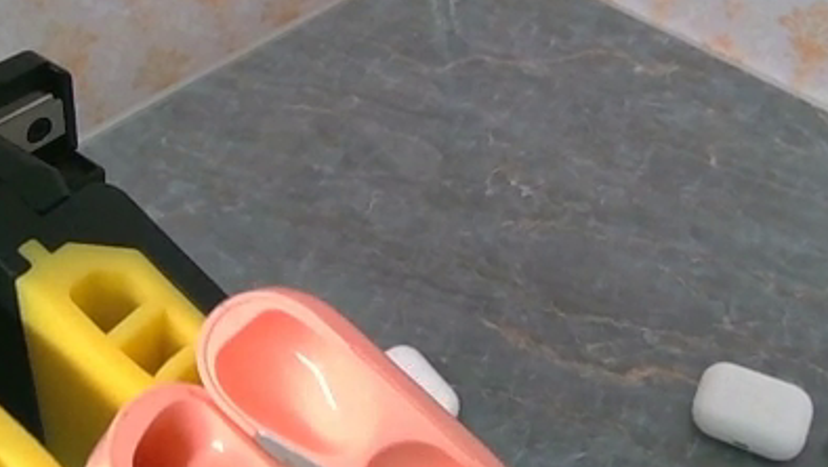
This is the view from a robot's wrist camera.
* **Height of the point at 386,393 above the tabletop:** 12.4 inches
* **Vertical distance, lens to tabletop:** 16.6 inches
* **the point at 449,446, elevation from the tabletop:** 12.2 inches
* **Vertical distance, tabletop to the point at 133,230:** 12.5 inches
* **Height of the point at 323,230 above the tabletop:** 0.0 inches
